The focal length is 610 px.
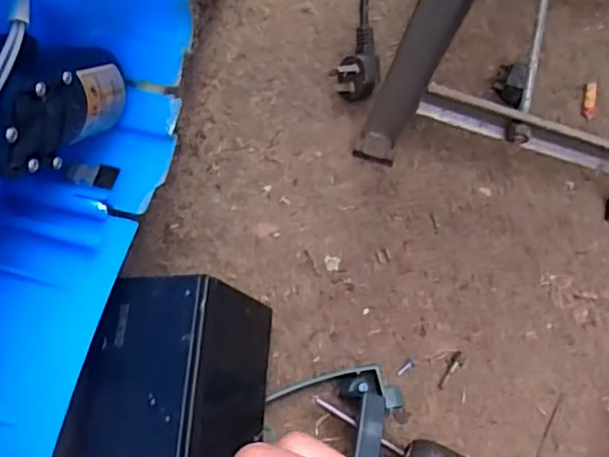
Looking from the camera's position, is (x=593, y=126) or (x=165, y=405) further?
(x=593, y=126)

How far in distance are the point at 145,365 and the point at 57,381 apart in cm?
5.2

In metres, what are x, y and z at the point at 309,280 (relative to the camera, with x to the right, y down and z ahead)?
(0.004, 0.041, 0.481)

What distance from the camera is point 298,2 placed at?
58.8 centimetres

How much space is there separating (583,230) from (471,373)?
0.16 meters

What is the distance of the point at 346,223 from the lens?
0.50 meters

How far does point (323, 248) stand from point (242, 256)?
6.5cm

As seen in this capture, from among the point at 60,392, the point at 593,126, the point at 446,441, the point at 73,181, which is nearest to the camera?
the point at 60,392

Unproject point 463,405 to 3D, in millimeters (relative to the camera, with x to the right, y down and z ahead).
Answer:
(117, 131, 454)

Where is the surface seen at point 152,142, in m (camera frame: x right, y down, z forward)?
(-0.090, -0.051, 0.362)

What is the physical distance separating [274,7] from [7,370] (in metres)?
0.42

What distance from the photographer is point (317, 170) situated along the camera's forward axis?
0.52 meters

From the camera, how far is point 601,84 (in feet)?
1.85

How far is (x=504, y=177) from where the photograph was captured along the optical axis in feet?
1.71

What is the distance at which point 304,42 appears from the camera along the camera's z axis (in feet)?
1.87

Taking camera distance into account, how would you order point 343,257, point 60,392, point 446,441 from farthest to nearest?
1. point 343,257
2. point 446,441
3. point 60,392

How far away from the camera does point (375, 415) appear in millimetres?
413

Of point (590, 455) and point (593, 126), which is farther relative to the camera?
point (593, 126)

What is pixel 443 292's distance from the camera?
485 mm

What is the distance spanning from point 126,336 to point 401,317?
0.21 meters

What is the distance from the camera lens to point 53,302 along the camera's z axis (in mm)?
317

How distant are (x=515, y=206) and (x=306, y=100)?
0.20 m

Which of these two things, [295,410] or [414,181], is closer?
[295,410]
